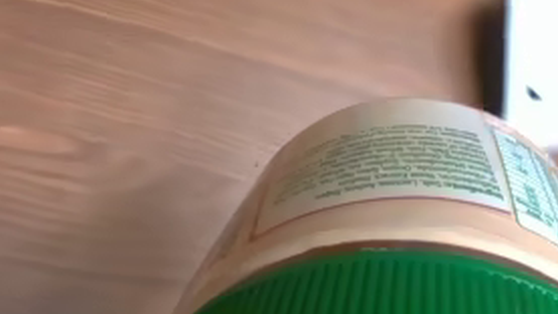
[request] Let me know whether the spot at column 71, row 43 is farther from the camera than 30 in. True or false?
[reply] False.
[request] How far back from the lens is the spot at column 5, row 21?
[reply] Approximately 18.6 in.
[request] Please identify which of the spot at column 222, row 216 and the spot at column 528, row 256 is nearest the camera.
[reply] The spot at column 528, row 256.
